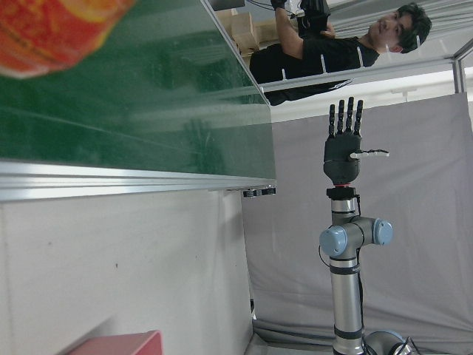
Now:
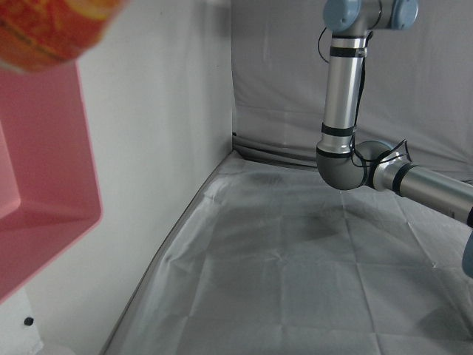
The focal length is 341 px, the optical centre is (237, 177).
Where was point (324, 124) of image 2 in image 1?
[335, 327]
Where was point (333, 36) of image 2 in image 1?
[330, 258]
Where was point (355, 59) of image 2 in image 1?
[351, 275]
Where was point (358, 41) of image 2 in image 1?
[351, 261]
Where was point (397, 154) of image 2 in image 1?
[407, 349]
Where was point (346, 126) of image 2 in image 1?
[355, 329]
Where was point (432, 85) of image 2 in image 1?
[423, 264]
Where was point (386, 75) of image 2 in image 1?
[381, 258]
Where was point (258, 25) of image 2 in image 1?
[265, 223]
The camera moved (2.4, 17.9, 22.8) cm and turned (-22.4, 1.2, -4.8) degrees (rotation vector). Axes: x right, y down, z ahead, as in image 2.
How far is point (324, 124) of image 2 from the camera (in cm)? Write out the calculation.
Match in image 1: (335, 327)
Lens distortion: small
Corrected for the turn = (335, 327) rotated by (22.4, -1.2, 4.8) degrees = (313, 191)
Parallax in y = 191 − 124 = 67 px
Pixels from centre = 191 − 177 = 14 px
Depth = (focal length × move down − pixels from centre × move ahead) ÷ parallax = (341 × 17.9 − 14 × 22.8) ÷ 67 = (6103.9 − 319.2) ÷ 67 = 5784.7 ÷ 67 = 86.3 cm
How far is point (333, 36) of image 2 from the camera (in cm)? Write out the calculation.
Match in image 1: (330, 258)
Lens distortion: small
Corrected for the turn = (330, 258) rotated by (22.4, -1.2, 4.8) degrees = (319, 130)
Parallax in y = 130 − 36 = 94 px
Pixels from centre = 130 − 177 = -47 px
Depth = (focal length × move down − pixels from centre × move ahead) ÷ parallax = (341 × 17.9 − (-47) × 22.8) ÷ 94 = (6103.9 − (-1071.6)) ÷ 94 = 7175.5 ÷ 94 = 76.3 cm
